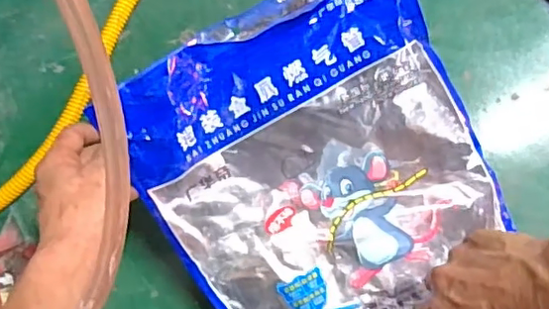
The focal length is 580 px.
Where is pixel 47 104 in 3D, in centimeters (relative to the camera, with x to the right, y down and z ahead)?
(-24.7, -5.4, 63.6)

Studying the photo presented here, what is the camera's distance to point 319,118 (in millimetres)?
508

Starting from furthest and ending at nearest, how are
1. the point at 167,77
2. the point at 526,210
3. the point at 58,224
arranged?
the point at 526,210 > the point at 167,77 > the point at 58,224

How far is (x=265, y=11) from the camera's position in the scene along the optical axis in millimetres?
502

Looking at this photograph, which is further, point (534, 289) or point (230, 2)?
point (230, 2)

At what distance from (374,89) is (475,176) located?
5.01 inches

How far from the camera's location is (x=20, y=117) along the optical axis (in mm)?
645

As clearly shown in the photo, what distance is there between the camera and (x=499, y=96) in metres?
0.581

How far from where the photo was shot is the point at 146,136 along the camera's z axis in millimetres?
485

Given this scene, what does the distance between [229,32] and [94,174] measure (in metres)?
0.174

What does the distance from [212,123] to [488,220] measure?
10.60 inches

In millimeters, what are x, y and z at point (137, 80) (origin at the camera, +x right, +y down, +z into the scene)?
(-111, -59, 472)

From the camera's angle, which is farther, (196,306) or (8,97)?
(8,97)

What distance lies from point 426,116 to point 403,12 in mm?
92

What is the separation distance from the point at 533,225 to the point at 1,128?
0.572 m

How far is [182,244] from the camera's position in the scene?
0.520m

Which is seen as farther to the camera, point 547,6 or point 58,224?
point 547,6

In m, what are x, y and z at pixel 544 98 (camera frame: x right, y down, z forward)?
(0.269, -0.055, 0.577)

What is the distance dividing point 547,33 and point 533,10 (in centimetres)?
2.7

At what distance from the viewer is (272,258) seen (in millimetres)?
537

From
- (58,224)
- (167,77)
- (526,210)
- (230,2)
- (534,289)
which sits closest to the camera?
(534,289)

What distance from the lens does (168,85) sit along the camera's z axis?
48.3 centimetres

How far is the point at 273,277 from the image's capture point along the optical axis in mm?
533
